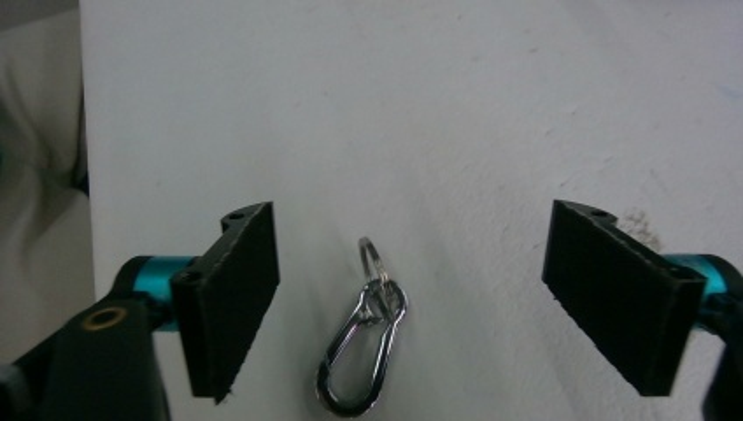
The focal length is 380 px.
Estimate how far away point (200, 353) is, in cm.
6.6
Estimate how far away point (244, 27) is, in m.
0.21
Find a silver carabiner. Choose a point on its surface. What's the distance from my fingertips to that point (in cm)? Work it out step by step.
Where the fingertips would meet: at (401, 232), depth ≈ 11.2 cm
Silver carabiner: at (363, 356), depth ≈ 13.6 cm
Ahead = object depth - fingertip depth = 13.6 - 11.2 = 2.4 cm
Right of the fingertips ≈ -1.1 cm
Down from the fingertips ≈ 4.6 cm
Distance = √(ahead² + right² + down²) = √(2.4² + (-1.1)² + 4.6²) = 5.3 cm
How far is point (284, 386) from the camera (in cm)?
13.2
